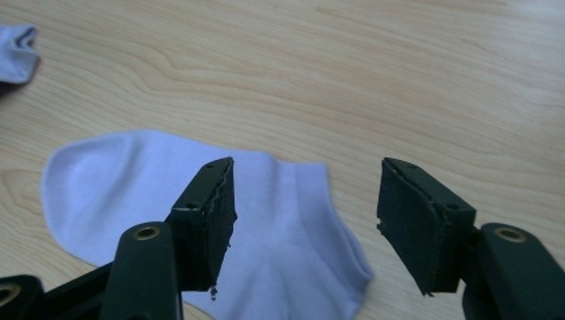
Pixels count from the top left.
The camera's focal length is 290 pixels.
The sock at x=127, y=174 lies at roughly 16.3 centimeters from the camera.
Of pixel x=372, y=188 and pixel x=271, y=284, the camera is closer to pixel x=271, y=284.
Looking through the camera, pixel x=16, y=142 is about 18.9 centimeters away.
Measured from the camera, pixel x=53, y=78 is 22.0 centimeters away.
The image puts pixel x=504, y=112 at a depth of 17.5 centimeters.
